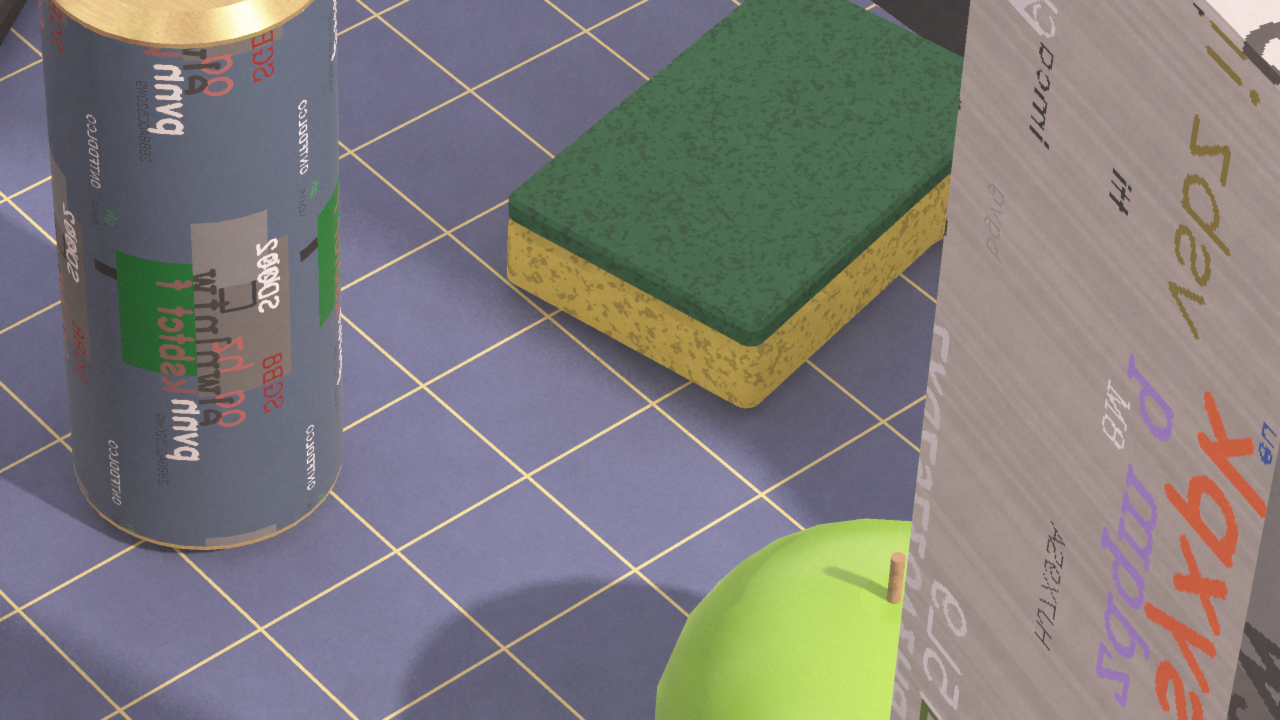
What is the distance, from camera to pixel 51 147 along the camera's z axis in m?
0.796

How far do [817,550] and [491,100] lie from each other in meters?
0.221

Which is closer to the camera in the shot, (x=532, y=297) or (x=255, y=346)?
(x=255, y=346)

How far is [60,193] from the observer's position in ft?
2.622

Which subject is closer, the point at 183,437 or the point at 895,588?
the point at 895,588

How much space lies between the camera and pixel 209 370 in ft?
2.659

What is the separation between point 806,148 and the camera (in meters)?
0.905

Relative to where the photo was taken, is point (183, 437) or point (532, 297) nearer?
point (183, 437)

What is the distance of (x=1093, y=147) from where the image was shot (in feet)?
1.712

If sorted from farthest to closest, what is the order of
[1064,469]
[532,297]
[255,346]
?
[532,297]
[255,346]
[1064,469]

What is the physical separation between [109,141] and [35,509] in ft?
0.352

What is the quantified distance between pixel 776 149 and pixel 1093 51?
390 mm

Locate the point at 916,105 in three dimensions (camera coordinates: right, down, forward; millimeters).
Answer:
(58, -53, 916)

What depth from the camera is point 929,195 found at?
90.6 centimetres

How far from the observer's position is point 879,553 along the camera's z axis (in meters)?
0.754

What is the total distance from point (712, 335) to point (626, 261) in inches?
0.91

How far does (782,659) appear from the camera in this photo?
2.429ft

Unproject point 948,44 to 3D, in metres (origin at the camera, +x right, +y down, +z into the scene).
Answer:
(0.165, -0.169, 2.341)

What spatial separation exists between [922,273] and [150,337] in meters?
0.185

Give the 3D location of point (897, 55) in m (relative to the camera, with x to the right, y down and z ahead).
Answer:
(0.055, -0.065, 0.928)

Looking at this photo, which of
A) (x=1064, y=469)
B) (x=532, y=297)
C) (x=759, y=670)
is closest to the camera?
(x=1064, y=469)

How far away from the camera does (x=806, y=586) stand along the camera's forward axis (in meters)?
0.749

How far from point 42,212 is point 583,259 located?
11.8cm
